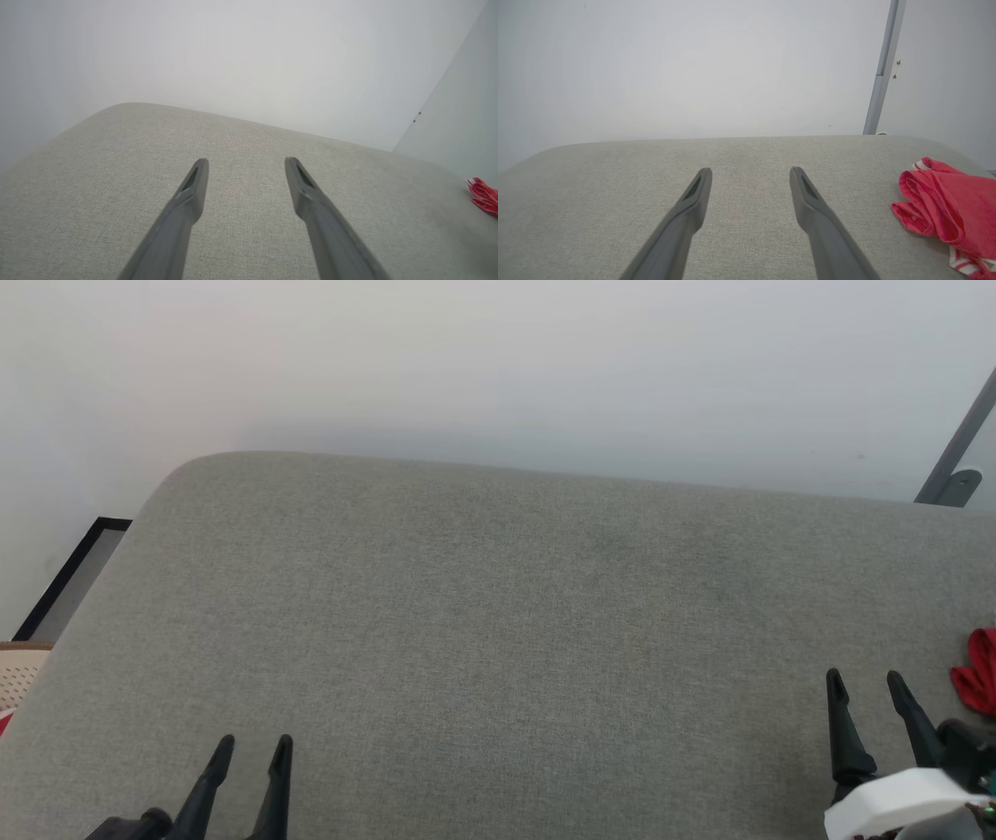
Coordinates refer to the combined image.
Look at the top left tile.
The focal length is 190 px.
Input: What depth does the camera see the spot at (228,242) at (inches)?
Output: Approx. 9.0 inches
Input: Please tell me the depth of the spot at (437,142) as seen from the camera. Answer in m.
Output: Approx. 0.803 meters
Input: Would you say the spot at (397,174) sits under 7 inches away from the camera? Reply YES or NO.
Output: NO
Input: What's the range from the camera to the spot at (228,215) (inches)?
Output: Approx. 10.1 inches
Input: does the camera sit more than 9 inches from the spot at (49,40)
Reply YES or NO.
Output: YES
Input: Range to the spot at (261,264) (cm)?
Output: Approx. 21.8 centimeters
